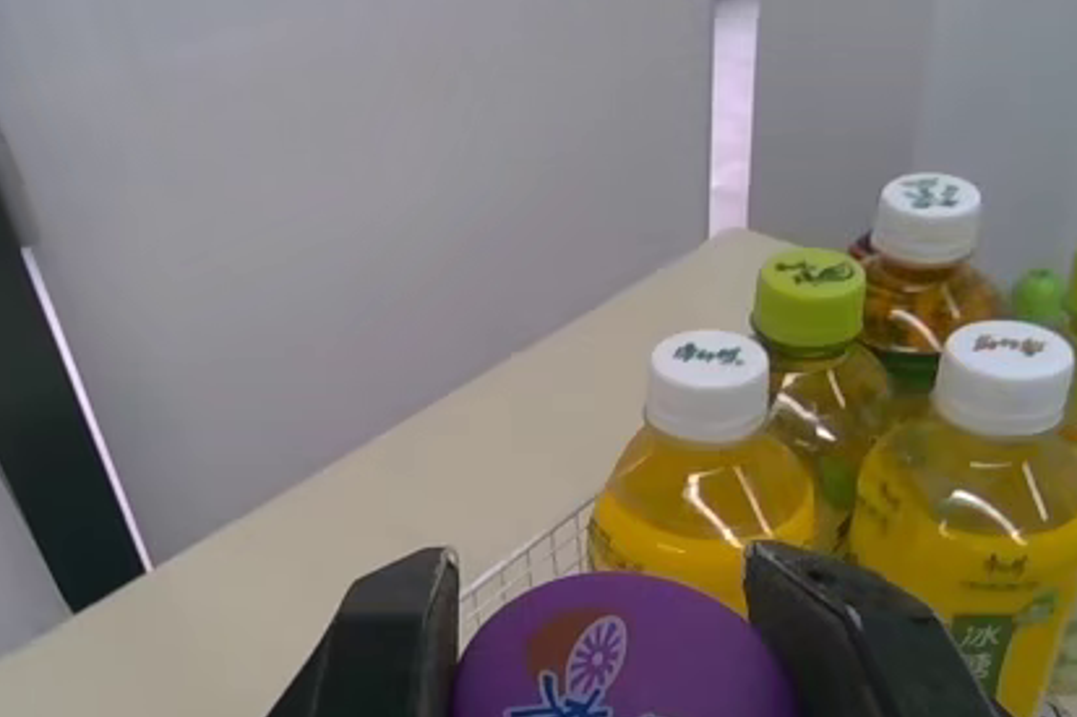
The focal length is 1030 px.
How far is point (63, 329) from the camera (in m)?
0.70
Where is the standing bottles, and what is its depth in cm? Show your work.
Pixel: (856, 410)
Edges: (802, 248), (848, 518)
Span in the image = sqrt((848 - 802)^2 + (518 - 248)^2) = 274 px
Real span: about 8.1 cm
Depth = focal length * real span / span in the image = 1030 * 8.1 / 274 = 30.4 cm
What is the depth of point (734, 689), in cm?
8.2
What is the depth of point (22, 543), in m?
0.75
